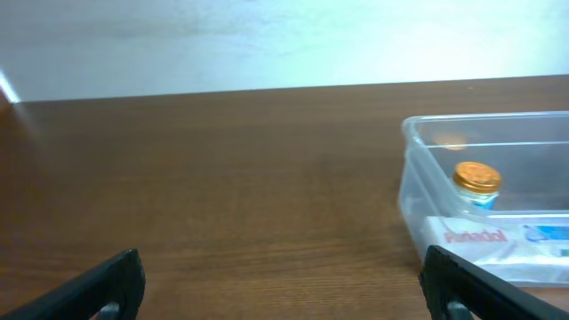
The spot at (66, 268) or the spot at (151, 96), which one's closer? The spot at (66, 268)
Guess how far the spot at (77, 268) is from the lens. 11.2 inches
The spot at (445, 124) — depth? 11.0 inches
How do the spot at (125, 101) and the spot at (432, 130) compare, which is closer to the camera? The spot at (432, 130)
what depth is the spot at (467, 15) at 20.4 inches
